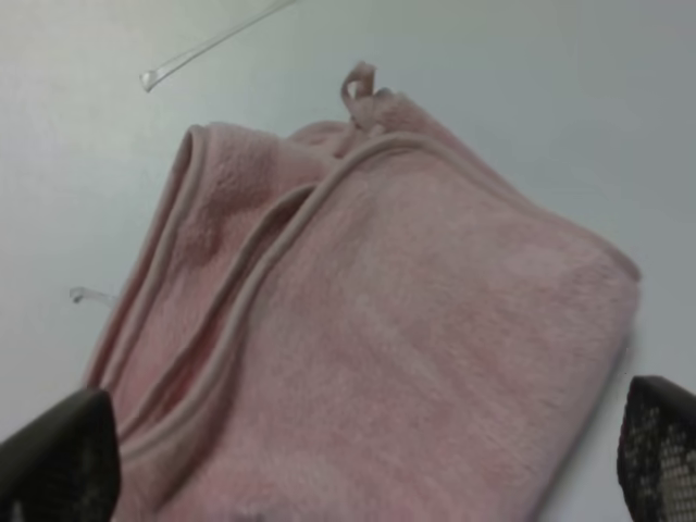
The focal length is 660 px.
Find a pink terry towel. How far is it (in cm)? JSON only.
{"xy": [353, 332], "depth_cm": 26.6}
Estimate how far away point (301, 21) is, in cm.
32.6
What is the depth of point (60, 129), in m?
0.307
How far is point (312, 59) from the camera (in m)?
0.324
